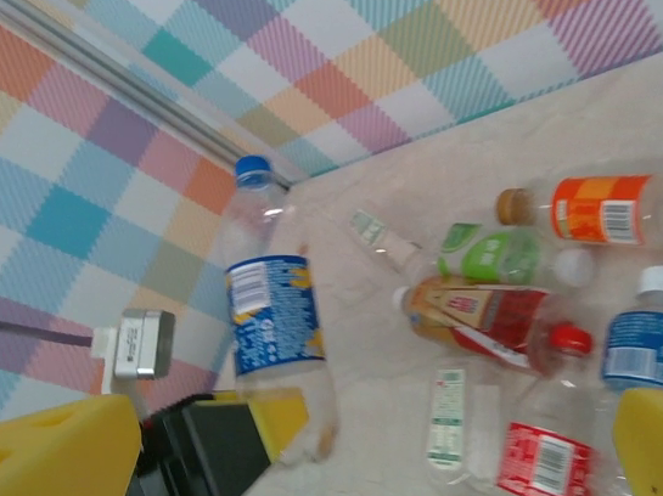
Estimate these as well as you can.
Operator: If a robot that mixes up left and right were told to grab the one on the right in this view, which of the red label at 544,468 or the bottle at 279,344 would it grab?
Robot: the bottle
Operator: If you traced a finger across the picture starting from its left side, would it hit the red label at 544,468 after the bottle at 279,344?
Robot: yes
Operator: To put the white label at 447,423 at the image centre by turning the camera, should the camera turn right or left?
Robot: right
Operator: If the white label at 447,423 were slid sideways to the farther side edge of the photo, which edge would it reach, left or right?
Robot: left
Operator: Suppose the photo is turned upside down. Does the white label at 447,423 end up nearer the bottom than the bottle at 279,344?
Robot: no
